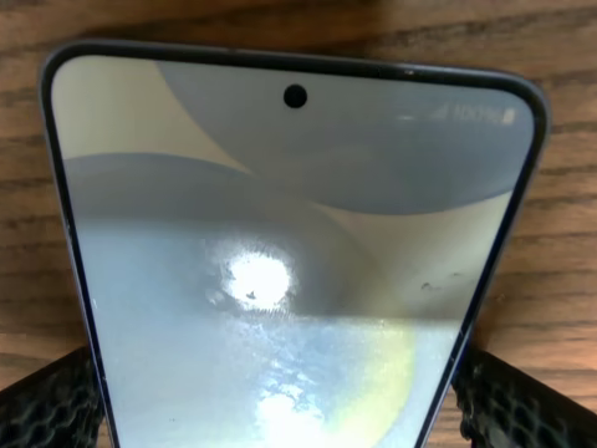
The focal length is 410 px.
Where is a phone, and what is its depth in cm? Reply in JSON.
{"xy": [291, 187], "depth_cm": 6.9}
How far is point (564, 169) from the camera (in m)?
0.07
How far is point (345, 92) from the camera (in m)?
0.06
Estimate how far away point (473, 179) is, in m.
0.07
